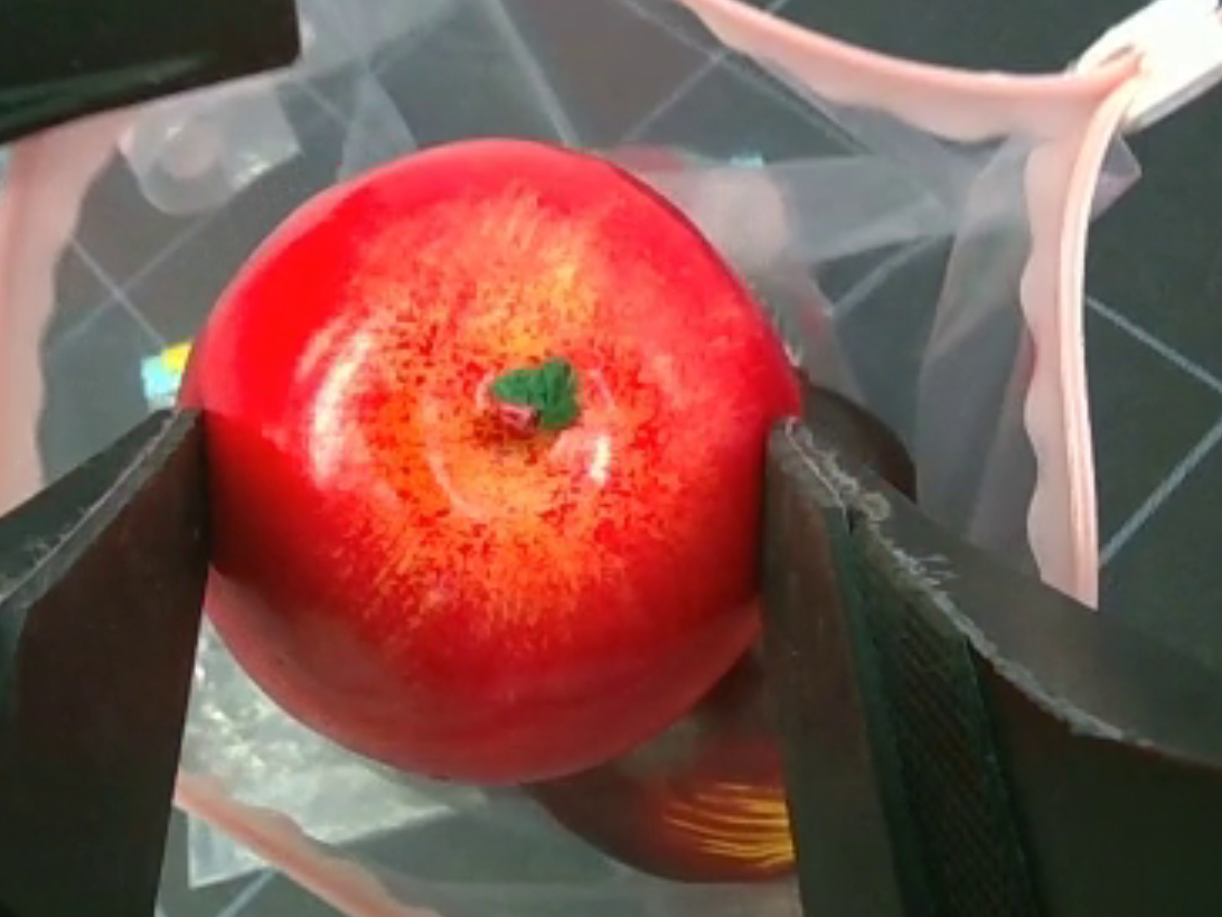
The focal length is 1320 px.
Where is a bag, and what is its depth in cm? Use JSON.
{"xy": [424, 15], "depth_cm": 17.4}
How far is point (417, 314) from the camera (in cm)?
13.0
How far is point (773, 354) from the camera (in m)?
0.14
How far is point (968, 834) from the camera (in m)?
0.07
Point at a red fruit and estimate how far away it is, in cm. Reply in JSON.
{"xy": [485, 384], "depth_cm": 12.8}
